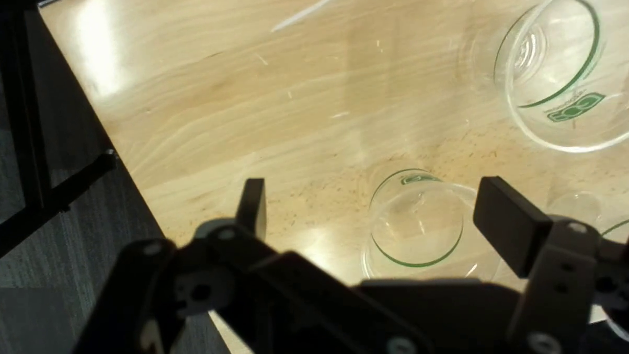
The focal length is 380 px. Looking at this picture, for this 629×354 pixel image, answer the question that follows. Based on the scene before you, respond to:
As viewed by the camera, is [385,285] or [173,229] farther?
[173,229]

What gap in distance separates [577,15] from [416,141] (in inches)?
5.89

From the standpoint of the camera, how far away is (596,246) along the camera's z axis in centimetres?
10.5

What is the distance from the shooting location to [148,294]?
0.280 ft

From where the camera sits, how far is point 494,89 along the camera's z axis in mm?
313

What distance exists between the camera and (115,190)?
4.364ft

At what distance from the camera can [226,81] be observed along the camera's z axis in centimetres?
31.0

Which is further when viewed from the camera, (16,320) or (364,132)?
(16,320)

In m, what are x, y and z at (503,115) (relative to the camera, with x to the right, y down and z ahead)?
(0.157, -0.051, 0.321)

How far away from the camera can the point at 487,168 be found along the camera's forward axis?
337 mm

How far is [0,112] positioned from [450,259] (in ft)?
4.789

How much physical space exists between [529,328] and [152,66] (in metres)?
0.312

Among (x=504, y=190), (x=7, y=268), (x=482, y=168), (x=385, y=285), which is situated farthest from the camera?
(x=7, y=268)

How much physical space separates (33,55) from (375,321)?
4.641ft

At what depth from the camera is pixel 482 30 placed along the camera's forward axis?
0.976 ft

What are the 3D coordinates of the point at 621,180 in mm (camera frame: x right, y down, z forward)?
(272, 3, 343)

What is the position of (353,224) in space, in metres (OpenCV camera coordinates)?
(0.036, 0.044, 0.357)

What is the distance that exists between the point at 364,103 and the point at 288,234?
0.458ft

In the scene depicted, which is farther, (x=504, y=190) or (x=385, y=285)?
(x=504, y=190)

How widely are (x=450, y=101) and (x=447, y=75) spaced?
2.1cm

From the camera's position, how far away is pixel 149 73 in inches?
12.12

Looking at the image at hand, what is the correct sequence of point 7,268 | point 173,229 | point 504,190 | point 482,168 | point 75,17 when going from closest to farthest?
point 504,190 < point 75,17 < point 482,168 < point 173,229 < point 7,268

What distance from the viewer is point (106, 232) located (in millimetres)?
1398
